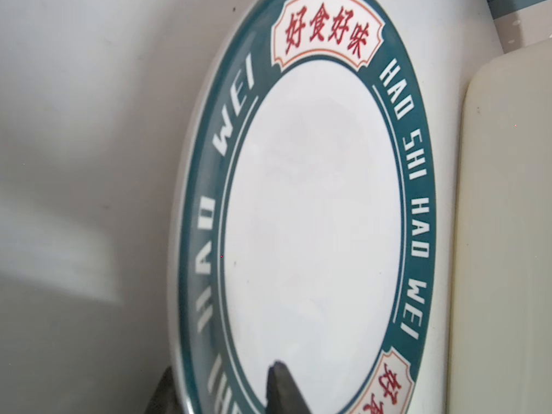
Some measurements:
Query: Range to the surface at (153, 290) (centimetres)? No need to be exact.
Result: 9 centimetres
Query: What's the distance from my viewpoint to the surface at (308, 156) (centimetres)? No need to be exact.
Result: 13 centimetres
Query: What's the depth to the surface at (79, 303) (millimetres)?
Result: 77 millimetres
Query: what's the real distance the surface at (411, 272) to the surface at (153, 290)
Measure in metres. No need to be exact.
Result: 0.15 metres
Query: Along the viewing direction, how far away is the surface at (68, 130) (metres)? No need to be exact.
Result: 0.07 metres
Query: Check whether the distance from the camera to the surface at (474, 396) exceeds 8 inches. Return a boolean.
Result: true
